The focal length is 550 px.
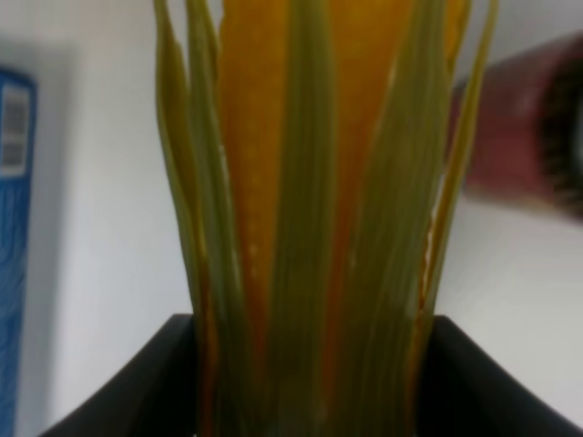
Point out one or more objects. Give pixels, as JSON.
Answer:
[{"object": "corn", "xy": [319, 209]}]

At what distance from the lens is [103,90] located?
0.829 ft

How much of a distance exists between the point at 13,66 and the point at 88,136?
0.043 meters

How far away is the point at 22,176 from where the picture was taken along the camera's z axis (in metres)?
0.248

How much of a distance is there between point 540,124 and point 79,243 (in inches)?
7.94

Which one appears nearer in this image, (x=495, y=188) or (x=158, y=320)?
(x=495, y=188)

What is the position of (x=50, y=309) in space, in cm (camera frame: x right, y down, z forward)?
(-11.5, 4.3, 26.4)

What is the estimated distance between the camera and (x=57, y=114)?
252 mm

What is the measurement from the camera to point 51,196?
257 millimetres

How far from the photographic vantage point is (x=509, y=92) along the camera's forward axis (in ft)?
0.661

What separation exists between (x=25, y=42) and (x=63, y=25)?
0.71 inches

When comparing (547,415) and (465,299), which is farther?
(465,299)

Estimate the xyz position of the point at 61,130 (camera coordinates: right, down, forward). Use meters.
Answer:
(-0.105, -0.040, 0.253)

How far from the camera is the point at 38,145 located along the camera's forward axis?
0.253 metres

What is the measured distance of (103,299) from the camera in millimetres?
267

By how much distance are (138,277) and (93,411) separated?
19.2 centimetres

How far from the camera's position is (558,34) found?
0.276 metres

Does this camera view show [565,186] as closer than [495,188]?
Yes
